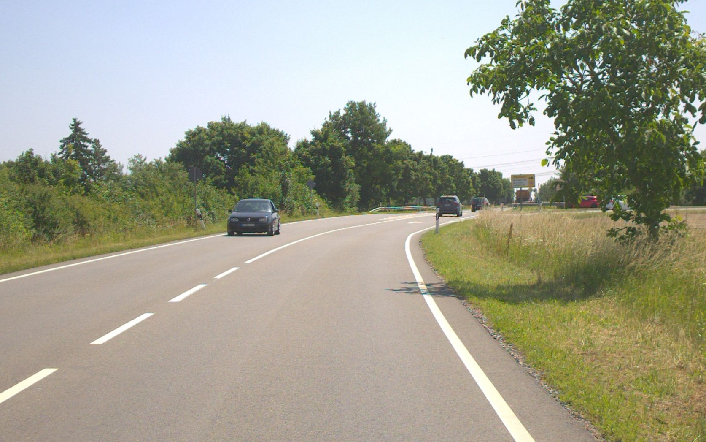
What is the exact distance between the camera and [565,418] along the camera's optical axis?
9.84 meters

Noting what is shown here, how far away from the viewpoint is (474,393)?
1117 centimetres

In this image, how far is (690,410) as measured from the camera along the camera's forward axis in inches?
430

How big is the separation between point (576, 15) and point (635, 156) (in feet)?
8.61

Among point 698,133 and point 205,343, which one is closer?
point 205,343

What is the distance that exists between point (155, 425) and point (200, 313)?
899cm

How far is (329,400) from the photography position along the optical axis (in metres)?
10.7

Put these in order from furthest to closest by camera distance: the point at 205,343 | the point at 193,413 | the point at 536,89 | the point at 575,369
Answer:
the point at 536,89 > the point at 205,343 > the point at 575,369 > the point at 193,413

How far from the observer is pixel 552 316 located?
18780 mm

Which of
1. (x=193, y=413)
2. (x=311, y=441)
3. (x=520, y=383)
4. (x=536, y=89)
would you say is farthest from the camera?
(x=536, y=89)

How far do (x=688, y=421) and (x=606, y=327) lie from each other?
7291 millimetres

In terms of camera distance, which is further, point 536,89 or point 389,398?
point 536,89

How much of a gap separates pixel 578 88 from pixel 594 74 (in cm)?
134

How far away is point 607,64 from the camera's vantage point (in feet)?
79.8

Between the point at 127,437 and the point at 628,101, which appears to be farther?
the point at 628,101

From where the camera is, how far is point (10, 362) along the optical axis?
42.3 feet

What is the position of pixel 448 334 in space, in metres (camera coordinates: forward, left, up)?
(15.91, -1.05, -1.24)

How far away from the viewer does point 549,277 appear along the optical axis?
87.9 ft

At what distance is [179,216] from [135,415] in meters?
53.0

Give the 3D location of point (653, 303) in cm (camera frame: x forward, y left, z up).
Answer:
(1822, -379, -103)

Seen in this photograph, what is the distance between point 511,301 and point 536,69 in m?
4.72

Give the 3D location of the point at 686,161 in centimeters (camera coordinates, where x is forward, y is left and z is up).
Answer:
(2280, -526, 93)

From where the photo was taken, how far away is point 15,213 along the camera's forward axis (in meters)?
39.3
